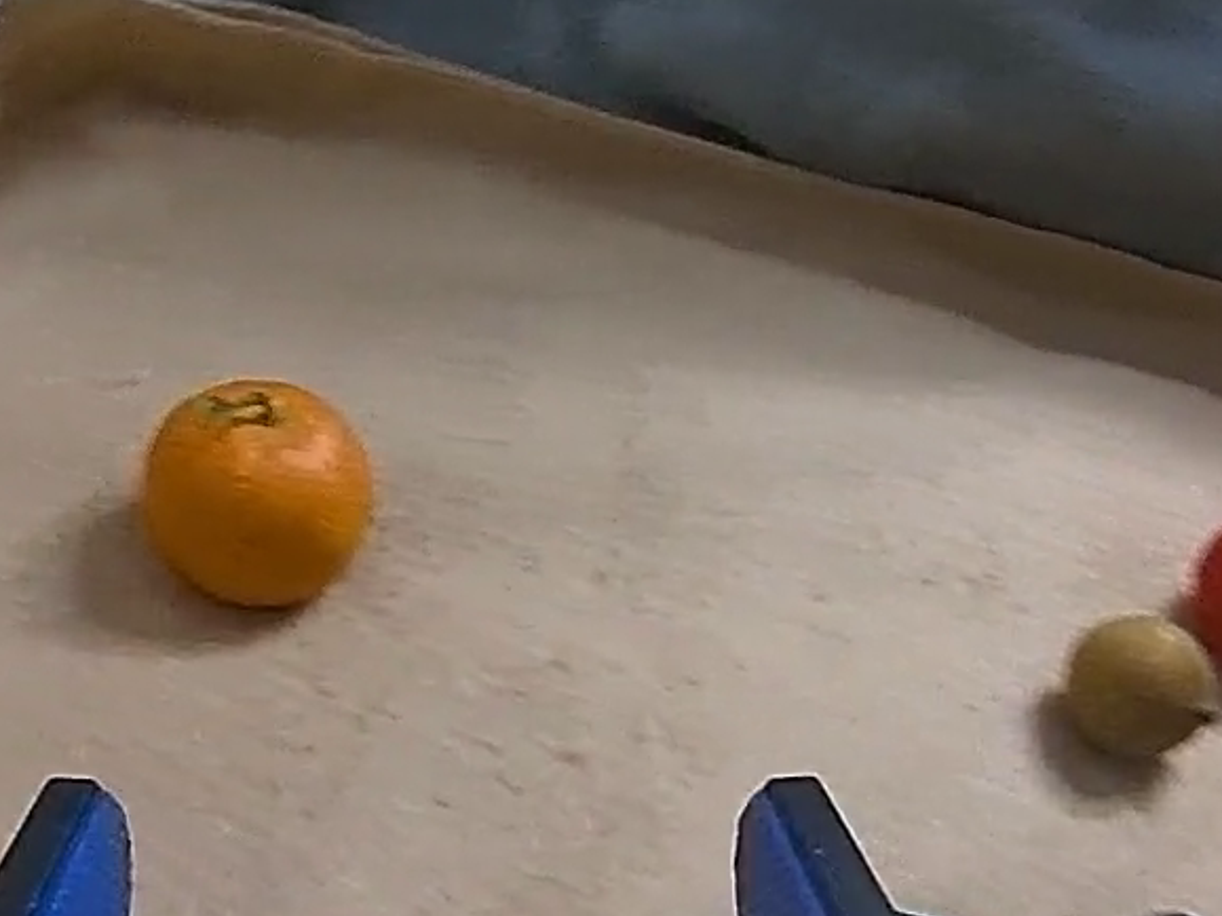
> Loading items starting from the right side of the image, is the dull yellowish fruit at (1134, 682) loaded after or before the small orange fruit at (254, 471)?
before
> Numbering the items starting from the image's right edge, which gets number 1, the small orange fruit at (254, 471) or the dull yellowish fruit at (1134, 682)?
the dull yellowish fruit
